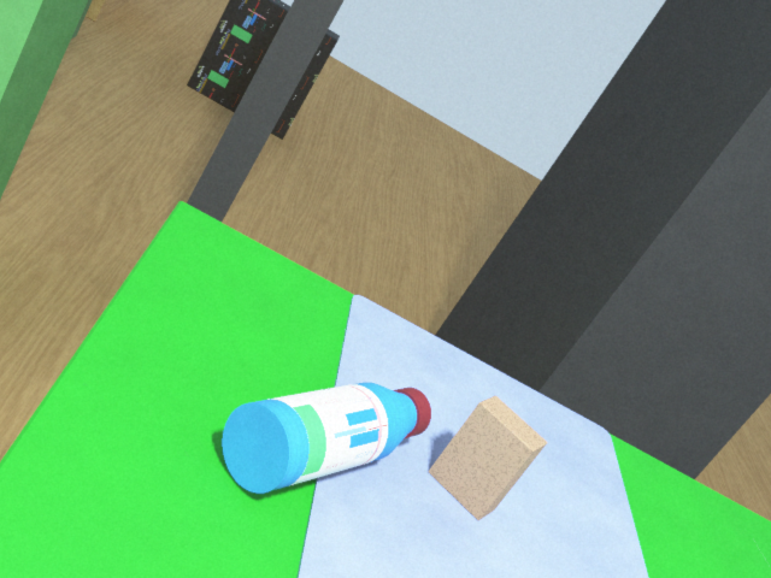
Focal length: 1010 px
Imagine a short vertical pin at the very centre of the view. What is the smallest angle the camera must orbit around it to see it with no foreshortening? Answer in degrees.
About 23 deg
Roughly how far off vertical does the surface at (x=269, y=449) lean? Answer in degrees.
About 0 deg
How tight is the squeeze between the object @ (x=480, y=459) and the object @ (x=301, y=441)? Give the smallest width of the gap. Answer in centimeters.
About 1.6 cm
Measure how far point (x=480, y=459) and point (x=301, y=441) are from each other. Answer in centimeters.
About 14.0 cm
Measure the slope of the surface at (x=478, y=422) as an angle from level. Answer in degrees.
About 90 deg
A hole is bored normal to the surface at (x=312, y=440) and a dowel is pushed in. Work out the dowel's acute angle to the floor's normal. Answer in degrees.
About 43 deg
